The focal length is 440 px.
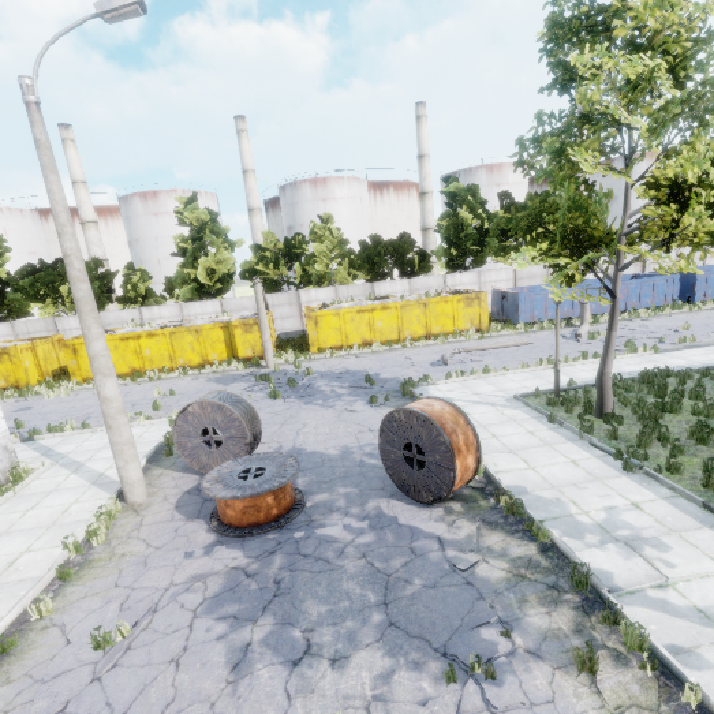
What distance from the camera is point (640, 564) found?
6389 mm

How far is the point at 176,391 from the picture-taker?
21.7m

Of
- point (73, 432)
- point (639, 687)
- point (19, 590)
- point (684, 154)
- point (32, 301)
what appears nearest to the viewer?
point (639, 687)

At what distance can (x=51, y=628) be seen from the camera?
6645 millimetres

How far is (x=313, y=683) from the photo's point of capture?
17.0 feet

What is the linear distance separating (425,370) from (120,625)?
622 inches

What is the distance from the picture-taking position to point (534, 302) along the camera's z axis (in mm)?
29012

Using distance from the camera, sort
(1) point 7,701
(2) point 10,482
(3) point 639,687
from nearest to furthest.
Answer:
(3) point 639,687 → (1) point 7,701 → (2) point 10,482

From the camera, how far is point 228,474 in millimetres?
9393

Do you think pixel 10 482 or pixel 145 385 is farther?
pixel 145 385

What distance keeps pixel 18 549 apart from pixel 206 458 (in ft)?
13.5

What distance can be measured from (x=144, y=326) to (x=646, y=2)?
90.4 ft

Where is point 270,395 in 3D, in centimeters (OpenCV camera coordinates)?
(-360, 166, 1844)

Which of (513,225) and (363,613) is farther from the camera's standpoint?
(513,225)

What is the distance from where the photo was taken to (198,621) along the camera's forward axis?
641cm

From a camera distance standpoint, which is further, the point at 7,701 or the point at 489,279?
the point at 489,279

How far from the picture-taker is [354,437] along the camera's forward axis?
13030 millimetres

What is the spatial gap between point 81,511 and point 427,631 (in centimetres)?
884

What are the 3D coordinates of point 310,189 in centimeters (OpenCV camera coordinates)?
(-621, -2260, 6120)

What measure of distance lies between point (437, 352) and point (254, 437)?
14.4 m

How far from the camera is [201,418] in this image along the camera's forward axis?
11.2 meters

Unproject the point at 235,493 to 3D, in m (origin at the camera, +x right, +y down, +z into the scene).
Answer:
(-2.38, 2.70, 8.49)

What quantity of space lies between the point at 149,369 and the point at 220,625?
23.0 m
